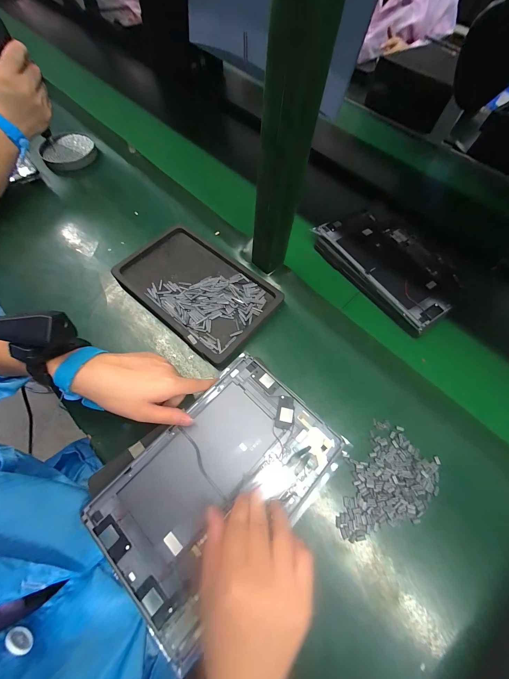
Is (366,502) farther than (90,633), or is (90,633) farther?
(366,502)

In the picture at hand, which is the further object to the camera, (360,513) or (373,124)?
(373,124)

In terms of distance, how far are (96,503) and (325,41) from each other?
0.477 meters

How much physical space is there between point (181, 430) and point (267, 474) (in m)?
0.115

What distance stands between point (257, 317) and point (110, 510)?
0.965ft

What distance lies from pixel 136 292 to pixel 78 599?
352 millimetres

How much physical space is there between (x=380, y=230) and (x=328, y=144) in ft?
1.455

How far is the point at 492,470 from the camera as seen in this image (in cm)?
31.3

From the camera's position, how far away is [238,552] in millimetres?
204

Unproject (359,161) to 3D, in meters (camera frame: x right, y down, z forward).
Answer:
(0.317, -0.535, 0.772)

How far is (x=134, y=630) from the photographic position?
22.7cm

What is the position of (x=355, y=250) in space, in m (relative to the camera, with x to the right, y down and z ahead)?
(0.189, -0.164, 0.476)

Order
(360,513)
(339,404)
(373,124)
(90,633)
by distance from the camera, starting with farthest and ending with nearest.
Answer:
1. (373,124)
2. (339,404)
3. (360,513)
4. (90,633)

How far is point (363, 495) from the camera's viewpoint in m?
0.310

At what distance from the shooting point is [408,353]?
403 millimetres

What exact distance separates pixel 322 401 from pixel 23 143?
2.167 feet

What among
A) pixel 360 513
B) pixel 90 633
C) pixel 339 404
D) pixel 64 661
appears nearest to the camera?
pixel 64 661

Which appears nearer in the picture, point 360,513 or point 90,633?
point 90,633

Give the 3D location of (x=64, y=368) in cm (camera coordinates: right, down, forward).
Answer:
(-19.0, 3.0, 25.4)

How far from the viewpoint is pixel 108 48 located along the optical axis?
0.794m

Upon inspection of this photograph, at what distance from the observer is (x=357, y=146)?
74.3 centimetres

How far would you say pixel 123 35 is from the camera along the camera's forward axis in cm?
78.9

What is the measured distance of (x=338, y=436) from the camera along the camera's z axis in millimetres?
312
